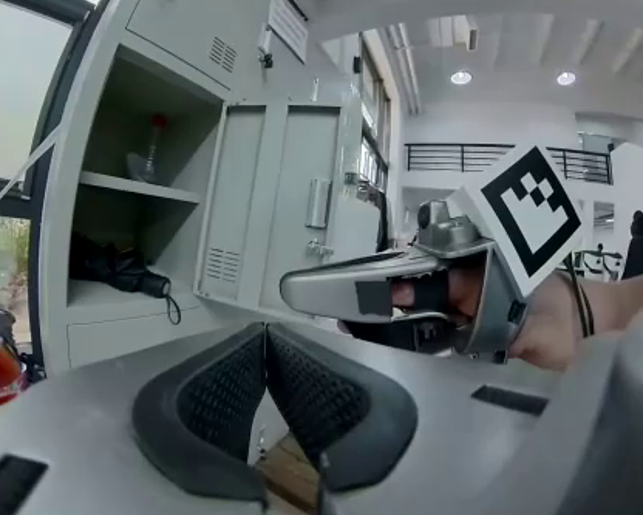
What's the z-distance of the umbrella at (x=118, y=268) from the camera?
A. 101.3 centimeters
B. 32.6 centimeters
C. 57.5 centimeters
B
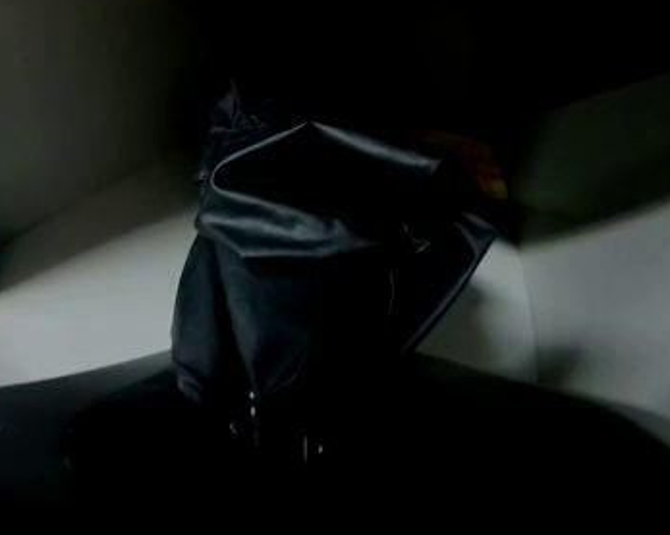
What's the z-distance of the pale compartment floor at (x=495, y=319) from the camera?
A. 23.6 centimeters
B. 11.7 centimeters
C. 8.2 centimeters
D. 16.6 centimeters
D
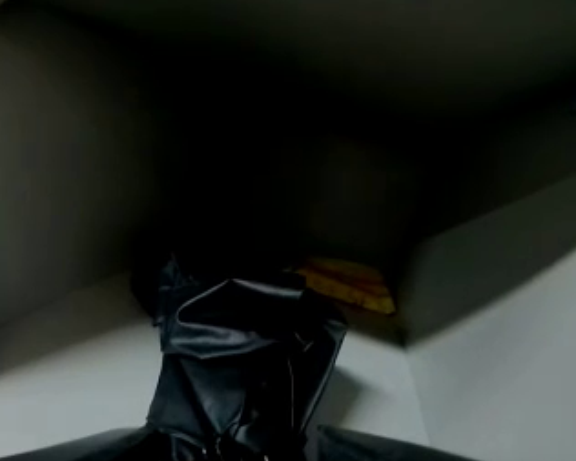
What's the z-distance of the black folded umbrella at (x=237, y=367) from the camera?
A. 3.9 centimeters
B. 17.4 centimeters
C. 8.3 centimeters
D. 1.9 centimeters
C
